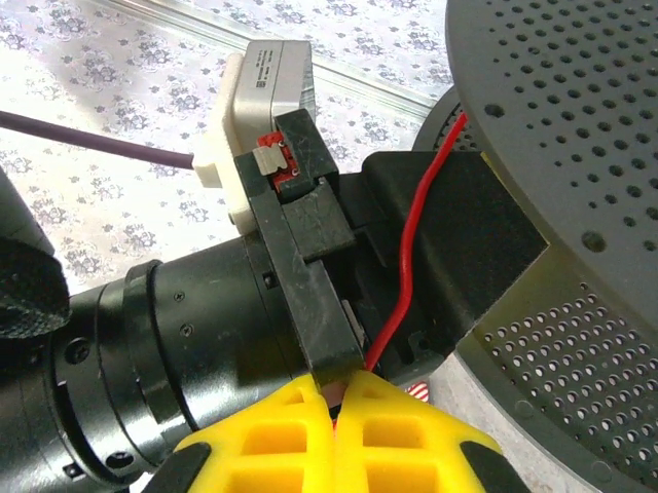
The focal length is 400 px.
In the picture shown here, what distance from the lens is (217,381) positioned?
0.095 m

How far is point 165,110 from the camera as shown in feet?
2.093

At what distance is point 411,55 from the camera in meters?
0.625

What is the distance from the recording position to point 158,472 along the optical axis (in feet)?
0.187

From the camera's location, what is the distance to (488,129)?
0.071 metres

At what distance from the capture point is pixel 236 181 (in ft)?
0.384

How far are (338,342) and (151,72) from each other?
70.2 centimetres

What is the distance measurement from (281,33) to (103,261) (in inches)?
17.89

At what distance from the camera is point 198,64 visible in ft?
2.156

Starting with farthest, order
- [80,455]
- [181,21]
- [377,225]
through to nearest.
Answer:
[181,21], [377,225], [80,455]

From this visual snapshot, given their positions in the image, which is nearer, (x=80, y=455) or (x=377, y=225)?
(x=80, y=455)

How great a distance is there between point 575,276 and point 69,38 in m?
0.757

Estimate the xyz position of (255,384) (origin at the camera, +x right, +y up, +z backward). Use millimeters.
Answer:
(-18, -33, -96)

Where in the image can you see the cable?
(411,236)

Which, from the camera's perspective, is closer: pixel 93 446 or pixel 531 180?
pixel 531 180

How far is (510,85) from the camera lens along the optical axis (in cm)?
7.6

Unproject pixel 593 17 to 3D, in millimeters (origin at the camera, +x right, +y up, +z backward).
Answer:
(57, 50, -87)

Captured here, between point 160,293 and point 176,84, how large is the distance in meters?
0.643
